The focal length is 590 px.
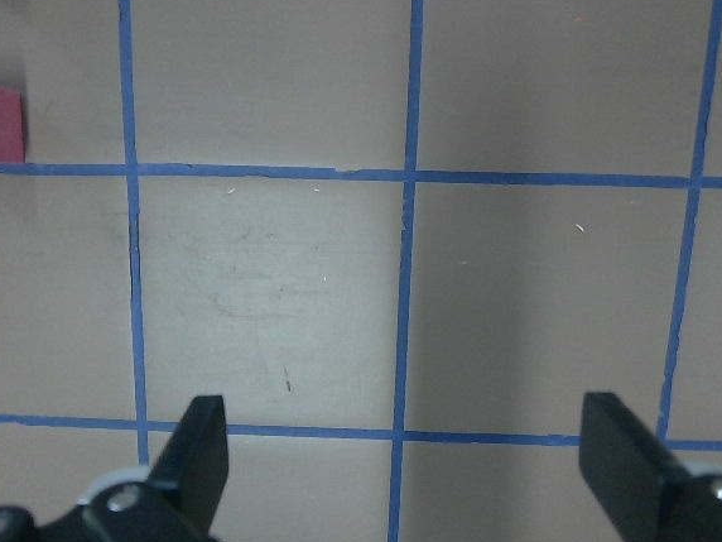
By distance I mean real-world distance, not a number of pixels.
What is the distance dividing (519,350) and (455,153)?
18.4 centimetres

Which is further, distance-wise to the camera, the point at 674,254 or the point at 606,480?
the point at 674,254

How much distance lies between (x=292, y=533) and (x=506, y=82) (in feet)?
1.50

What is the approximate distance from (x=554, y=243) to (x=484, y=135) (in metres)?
0.11

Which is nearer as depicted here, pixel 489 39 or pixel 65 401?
pixel 489 39

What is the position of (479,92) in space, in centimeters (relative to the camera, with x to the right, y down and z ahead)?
(9.7, -14.7, 48.5)

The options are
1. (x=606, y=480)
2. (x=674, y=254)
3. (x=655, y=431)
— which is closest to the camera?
(x=606, y=480)

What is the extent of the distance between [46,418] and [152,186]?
24.7 centimetres

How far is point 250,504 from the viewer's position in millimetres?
568

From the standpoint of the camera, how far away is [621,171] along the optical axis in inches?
19.48

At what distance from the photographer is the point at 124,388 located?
1.797 ft

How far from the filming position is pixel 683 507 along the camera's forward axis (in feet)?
0.32

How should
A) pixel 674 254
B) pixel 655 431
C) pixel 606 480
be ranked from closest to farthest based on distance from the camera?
1. pixel 606 480
2. pixel 674 254
3. pixel 655 431

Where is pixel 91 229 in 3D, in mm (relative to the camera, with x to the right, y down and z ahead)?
(-237, -37, 518)

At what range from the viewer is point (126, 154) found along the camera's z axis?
1.653ft

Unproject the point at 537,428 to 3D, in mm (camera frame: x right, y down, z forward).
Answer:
(162, 145, 544)

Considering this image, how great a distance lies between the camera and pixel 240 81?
489 millimetres

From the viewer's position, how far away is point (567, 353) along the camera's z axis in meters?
0.53

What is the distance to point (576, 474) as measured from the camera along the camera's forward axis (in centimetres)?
55.2

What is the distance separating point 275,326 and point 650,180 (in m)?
0.35

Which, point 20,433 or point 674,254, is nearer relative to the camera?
point 674,254

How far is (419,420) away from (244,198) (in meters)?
0.26

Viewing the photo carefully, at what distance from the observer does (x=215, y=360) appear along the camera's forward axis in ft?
1.77
